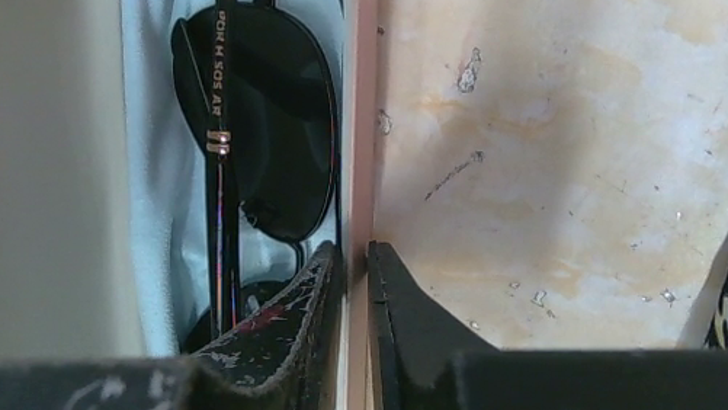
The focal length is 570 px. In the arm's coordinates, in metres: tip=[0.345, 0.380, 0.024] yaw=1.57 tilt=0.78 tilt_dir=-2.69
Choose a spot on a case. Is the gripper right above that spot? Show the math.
Case: at (21, 268)
Going straight down, the gripper lands at: (357, 252)
Gap right in the picture ~ -0.058 m
Gap up in the picture ~ 0.004 m
Picture right, in the arm's axes = (cos(yaw), sin(yaw)) = (cos(1.57), sin(1.57)) = (0.001, 1.000)
Picture up, in the arm's axes = (-sin(yaw), cos(yaw)) = (-1.000, 0.001)
Move = gap right * picture right + gap up * picture up = -0.058 * (0.001, 1.000) + 0.004 * (-1.000, 0.001) = (-0.004, -0.058) m
Goal = tip + move = (0.345, 0.380) + (-0.004, -0.058) = (0.341, 0.322) m
Length of the move = sqrt((-0.004)**2 + (-0.058)**2) = 0.058 m
Lined up (within 0.02 m)? 0.058 >= 0.02, so no
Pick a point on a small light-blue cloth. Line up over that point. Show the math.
Small light-blue cloth: at (166, 159)
Going straight down, the gripper lands at: (357, 252)
Gap right in the picture ~ -0.048 m
Gap up in the picture ~ 0.023 m
Picture right, in the arm's axes = (cos(yaw), sin(yaw)) = (cos(1.57), sin(1.57)) = (0.001, 1.000)
Picture up, in the arm's axes = (-sin(yaw), cos(yaw)) = (-1.000, 0.001)
Move = gap right * picture right + gap up * picture up = -0.048 * (0.001, 1.000) + 0.023 * (-1.000, 0.001) = (-0.023, -0.048) m
Goal = tip + move = (0.345, 0.380) + (-0.023, -0.048) = (0.322, 0.332) m
Length of the move = sqrt((-0.023)**2 + (-0.048)**2) = 0.053 m
Lined up before the move (within 0.02 m)? 0.053 >= 0.02, so no
